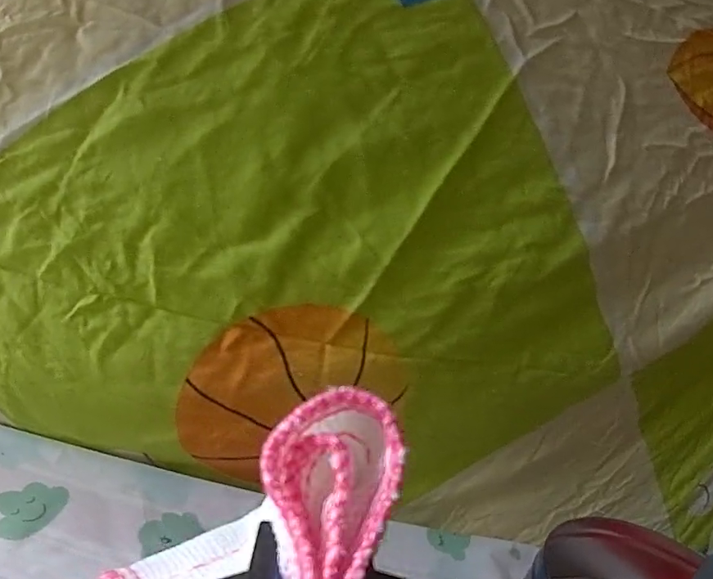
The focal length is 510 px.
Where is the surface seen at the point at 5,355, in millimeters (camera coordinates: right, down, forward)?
(-236, 32, 277)

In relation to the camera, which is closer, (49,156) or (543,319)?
(49,156)

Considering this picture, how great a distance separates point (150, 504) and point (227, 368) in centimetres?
11.0

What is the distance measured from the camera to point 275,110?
0.281 metres

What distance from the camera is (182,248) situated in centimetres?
28.3

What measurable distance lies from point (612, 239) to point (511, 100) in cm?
12.1

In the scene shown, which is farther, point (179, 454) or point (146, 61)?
point (179, 454)

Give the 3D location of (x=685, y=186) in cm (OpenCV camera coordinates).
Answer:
(26.3, -10.0, 33.7)

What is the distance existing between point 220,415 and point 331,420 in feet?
0.770

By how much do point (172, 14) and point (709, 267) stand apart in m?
0.441

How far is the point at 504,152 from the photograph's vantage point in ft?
1.007

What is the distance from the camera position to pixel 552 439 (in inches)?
14.80

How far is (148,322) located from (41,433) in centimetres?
13.6

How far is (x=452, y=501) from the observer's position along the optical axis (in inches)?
14.88

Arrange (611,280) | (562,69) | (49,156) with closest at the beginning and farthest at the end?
(49,156) < (562,69) < (611,280)

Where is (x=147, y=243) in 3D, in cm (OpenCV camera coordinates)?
(-12.2, -3.2, 27.9)

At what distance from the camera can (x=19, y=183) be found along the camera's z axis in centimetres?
26.0

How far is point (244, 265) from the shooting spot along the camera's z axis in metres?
0.290

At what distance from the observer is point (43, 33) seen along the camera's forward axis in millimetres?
248

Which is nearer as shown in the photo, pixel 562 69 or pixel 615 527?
pixel 562 69

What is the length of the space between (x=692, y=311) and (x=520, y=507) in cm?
23.1

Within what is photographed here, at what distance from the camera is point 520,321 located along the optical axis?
32.8cm

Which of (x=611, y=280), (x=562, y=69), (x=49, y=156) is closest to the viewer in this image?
(x=49, y=156)
